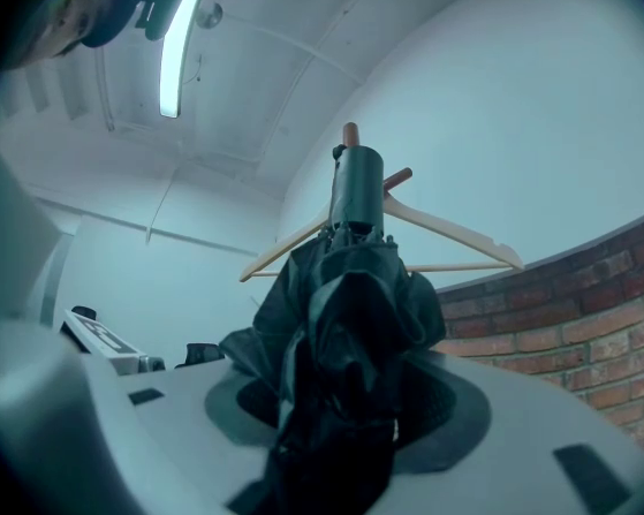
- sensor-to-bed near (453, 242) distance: not in the image
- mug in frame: no
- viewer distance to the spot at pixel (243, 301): 1.75 m
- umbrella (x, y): (356, 302)
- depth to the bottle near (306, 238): bottle not found
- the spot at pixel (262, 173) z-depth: 2.10 m
